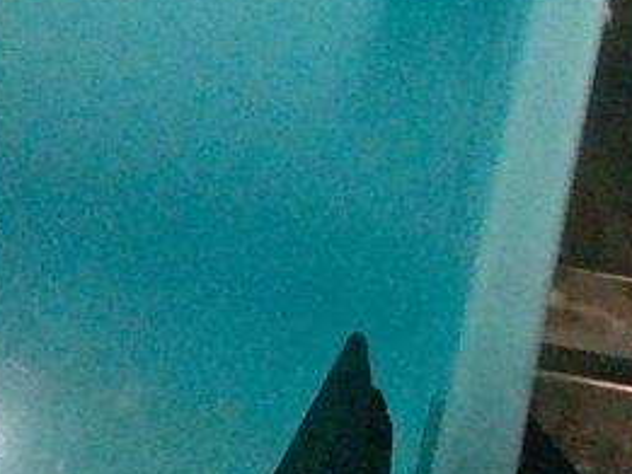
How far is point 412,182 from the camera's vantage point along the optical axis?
0.512 feet

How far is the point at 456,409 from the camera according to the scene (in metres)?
0.075

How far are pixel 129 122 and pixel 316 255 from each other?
0.122 ft

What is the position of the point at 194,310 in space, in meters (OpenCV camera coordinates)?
(-0.019, 0.011, 0.156)

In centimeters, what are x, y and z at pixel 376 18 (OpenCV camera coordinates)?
(1.0, -3.6, 15.5)

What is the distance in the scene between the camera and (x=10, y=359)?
0.513 feet

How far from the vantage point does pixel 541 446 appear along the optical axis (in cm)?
7.9

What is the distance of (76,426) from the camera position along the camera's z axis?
6.06 inches

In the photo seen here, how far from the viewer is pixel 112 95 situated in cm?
15.8

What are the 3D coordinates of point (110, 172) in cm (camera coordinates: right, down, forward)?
(-3.3, -1.1, 15.8)

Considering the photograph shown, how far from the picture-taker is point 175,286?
15.6 centimetres

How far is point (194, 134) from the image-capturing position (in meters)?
0.157

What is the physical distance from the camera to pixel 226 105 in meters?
0.156
